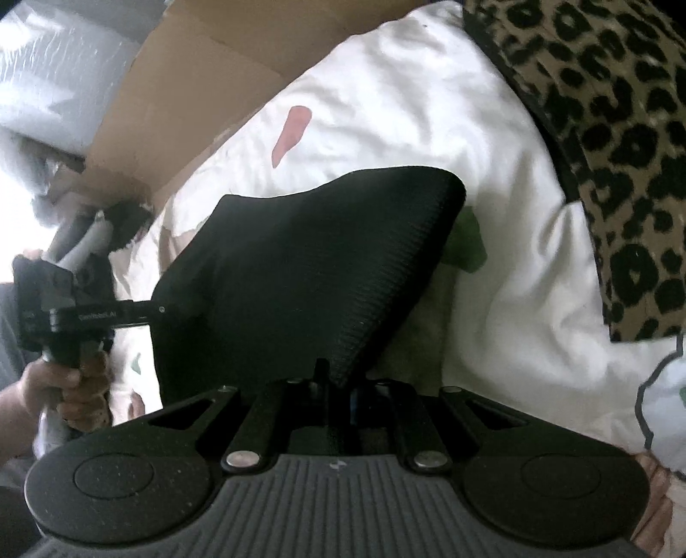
Does the surface at (512, 381) lie farther from the camera than the surface at (150, 243)? Reply YES or NO.
NO
How far are the surface at (90, 275) and the surface at (150, 243) from each other? In m, please.
Around 0.223m, point to point.
Could you estimate how far the surface at (203, 525) is from the camera? In m, please.
0.036m, roughly.
How far is the surface at (534, 304) located from the surface at (126, 178)? In m, please.
Just about 0.820m.
Please determine whether the surface at (430, 301) is closer to the camera than the surface at (534, 304). Reply YES or NO.
NO
Could you work out the distance between the surface at (203, 525) and the surface at (512, 381)? In m, please.
I'd say 0.151m.
